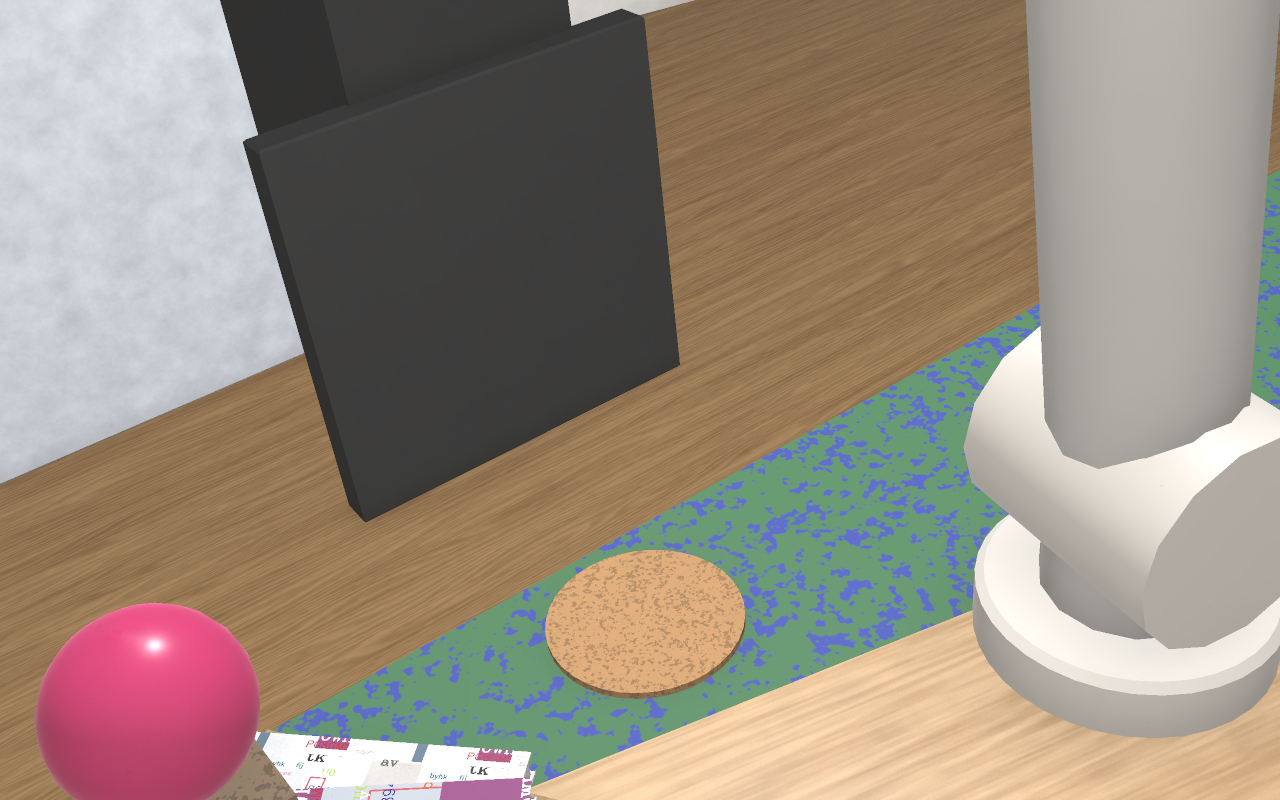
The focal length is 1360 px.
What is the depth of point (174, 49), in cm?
219.6
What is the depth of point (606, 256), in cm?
220.7
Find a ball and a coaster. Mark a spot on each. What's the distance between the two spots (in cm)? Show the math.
Ball: at (148, 707), depth ≈ 39.6 cm
Coaster: at (645, 624), depth ≈ 67.8 cm
Gap in the image plane ≈ 14.8 cm
Depth gap = 67.8 - 39.6 = 28.2 cm
Total distance = √(gap in the image plane² + depth gap²) = √(14.8² + 28.2²) = 31.8 cm
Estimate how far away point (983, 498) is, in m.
0.735
